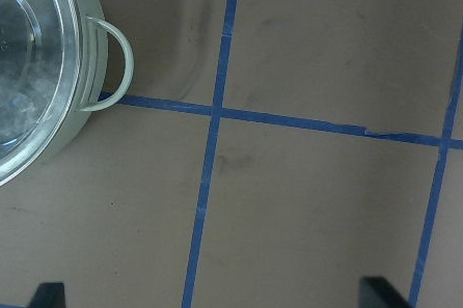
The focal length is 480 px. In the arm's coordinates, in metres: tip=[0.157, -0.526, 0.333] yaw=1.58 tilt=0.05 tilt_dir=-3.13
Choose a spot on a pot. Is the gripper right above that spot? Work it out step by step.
Pot: at (88, 60)
Going straight down, the gripper lands at: (186, 153)
Gap right in the image ~ -0.074 m
Gap up in the image ~ 0.089 m
Image right, in the arm's axes = (cos(yaw), sin(yaw)) = (cos(1.58), sin(1.58)) = (-0.009, 1.000)
Image up, in the arm's axes = (-sin(yaw), cos(yaw)) = (-1.000, -0.009)
Move = gap right * image right + gap up * image up = -0.074 * (-0.009, 1.000) + 0.089 * (-1.000, -0.009) = (-0.088, -0.075) m
Goal = tip + move = (0.157, -0.526) + (-0.088, -0.075) = (0.069, -0.601) m
Length of the move = sqrt((-0.088)**2 + (-0.075)**2) = 0.116 m
Lined up (within 0.02 m)? 0.116 >= 0.02, so no
